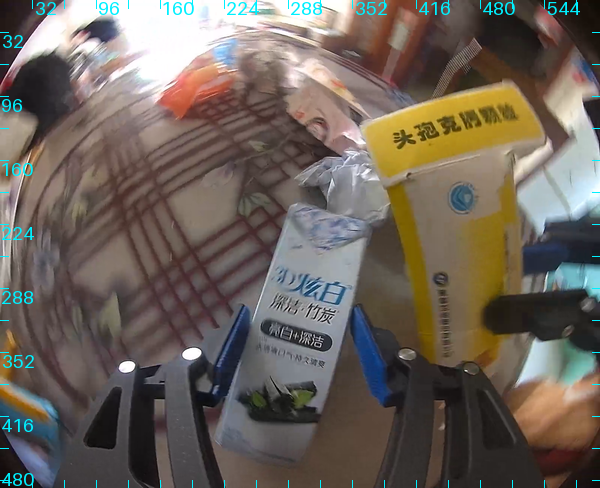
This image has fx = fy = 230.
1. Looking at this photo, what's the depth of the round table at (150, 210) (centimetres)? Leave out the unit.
17.4
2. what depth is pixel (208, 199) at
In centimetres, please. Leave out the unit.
18.5
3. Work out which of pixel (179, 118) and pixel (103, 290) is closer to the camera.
pixel (103, 290)
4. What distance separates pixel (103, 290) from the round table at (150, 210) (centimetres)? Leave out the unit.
8.3
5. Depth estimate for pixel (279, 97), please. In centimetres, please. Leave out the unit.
26.1
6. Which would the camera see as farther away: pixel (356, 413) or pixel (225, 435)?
pixel (356, 413)
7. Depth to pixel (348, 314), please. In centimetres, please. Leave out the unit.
11.2
